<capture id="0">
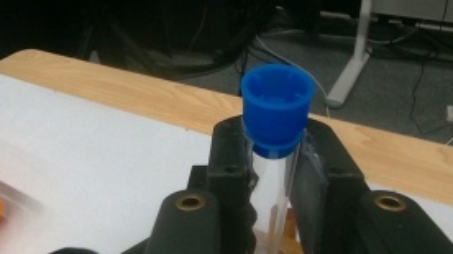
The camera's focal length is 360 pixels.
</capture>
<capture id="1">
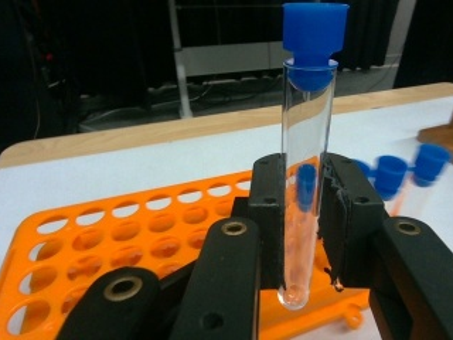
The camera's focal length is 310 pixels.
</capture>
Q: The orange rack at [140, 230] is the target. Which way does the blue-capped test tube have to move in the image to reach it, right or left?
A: Left
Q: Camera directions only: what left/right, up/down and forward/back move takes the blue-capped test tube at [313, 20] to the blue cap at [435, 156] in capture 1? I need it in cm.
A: Right: 7.5 centimetres; down: 2.3 centimetres; forward: 9.5 centimetres
